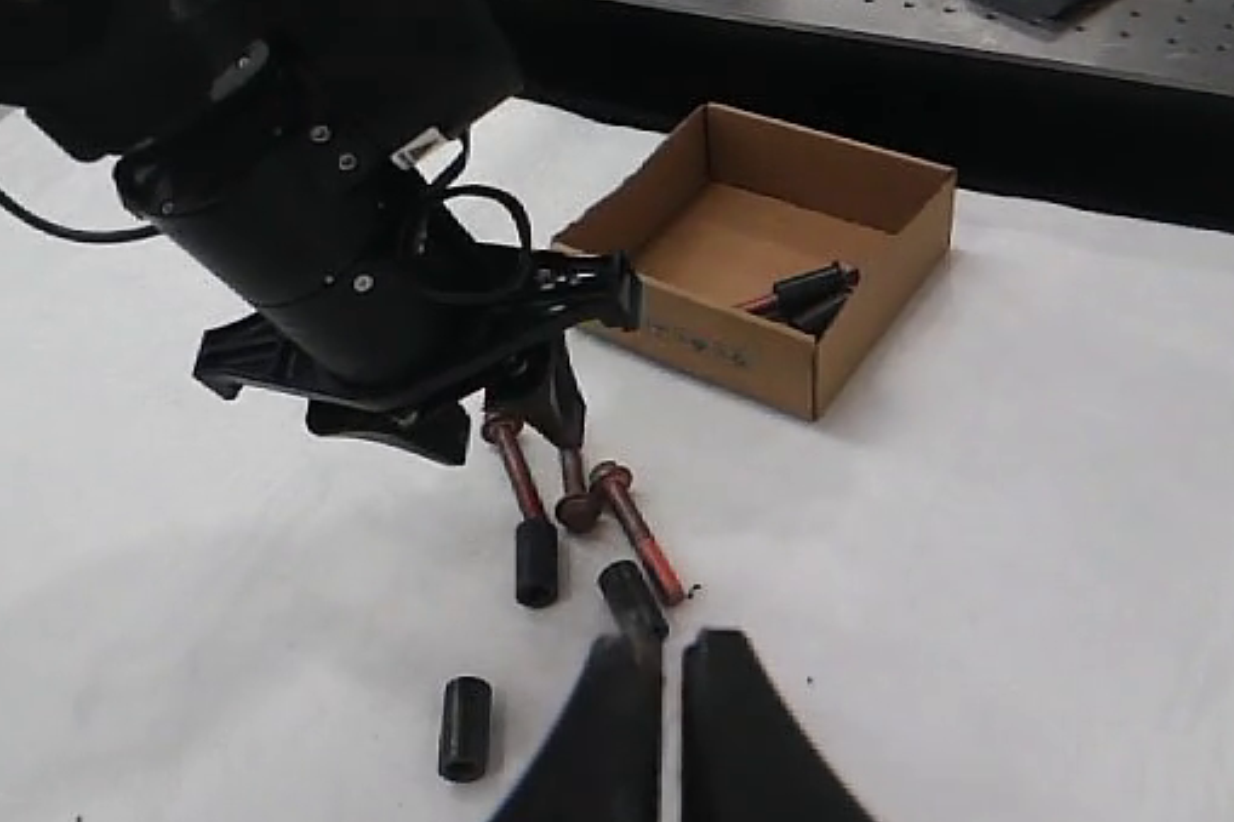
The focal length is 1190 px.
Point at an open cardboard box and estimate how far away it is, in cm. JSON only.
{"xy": [711, 338], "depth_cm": 54.1}
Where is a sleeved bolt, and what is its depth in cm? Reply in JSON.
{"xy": [808, 292], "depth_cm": 57.4}
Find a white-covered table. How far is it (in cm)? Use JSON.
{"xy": [1135, 505], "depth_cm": 49.5}
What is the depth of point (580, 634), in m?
0.475
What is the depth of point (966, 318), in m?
0.585
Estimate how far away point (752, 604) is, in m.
0.478
